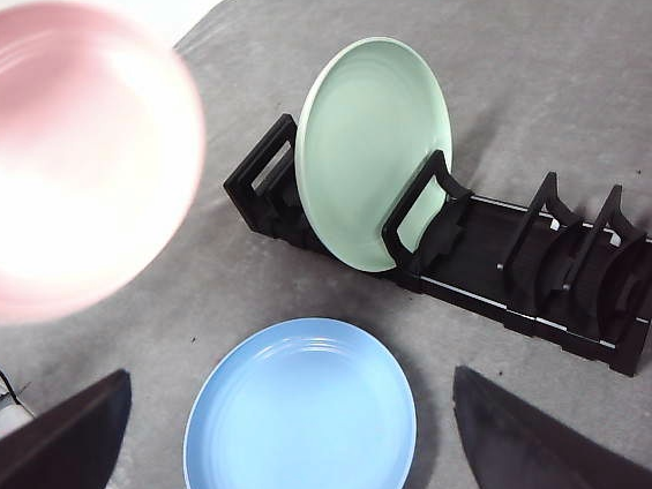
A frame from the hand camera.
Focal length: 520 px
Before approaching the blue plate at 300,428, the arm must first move 0.01 metres to the right and 0.22 metres down.
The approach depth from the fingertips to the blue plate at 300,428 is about 0.25 metres.
